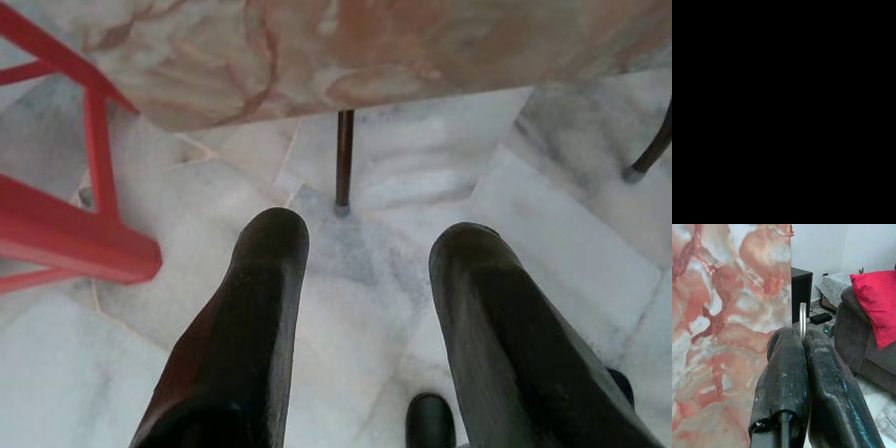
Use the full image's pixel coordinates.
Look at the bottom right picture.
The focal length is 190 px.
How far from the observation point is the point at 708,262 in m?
0.233

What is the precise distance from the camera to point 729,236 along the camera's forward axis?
238mm

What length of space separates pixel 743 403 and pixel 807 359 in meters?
0.364

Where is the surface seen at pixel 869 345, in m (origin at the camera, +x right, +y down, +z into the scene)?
(0.378, 0.040, 0.819)

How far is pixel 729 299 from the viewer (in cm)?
27.3

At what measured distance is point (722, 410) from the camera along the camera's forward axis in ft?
1.185

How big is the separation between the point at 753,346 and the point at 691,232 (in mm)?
199

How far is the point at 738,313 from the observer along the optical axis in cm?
29.4

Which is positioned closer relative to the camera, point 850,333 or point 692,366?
point 692,366

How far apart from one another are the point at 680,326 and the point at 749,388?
0.199 metres

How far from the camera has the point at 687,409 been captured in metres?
0.306

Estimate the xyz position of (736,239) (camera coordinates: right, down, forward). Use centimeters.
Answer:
(-6.4, -12.9, 24.5)

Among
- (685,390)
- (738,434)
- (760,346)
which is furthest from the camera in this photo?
(738,434)

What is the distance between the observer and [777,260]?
0.305m

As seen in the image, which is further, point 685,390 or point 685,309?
point 685,390

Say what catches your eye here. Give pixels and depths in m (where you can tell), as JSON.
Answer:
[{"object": "red cushion", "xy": [874, 301], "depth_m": 0.739}, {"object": "thin silver key ring", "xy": [802, 317]}, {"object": "grey sofa", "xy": [891, 360], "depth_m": 0.770}]

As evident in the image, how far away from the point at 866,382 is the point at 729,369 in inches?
34.06

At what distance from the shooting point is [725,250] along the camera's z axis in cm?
24.2
